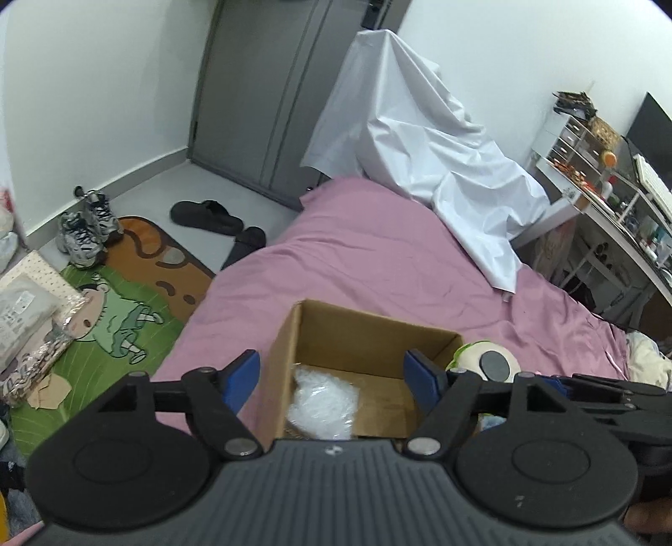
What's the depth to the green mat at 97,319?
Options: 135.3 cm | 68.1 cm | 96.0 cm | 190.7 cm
68.1 cm
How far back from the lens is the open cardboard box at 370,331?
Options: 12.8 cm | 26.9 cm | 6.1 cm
26.9 cm
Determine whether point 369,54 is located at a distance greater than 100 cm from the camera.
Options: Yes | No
No
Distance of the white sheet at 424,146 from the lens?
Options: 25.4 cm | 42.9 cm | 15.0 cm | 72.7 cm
72.7 cm
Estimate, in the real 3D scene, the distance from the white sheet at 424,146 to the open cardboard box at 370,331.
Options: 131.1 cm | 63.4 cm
63.4 cm
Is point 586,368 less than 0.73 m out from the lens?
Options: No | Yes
Yes
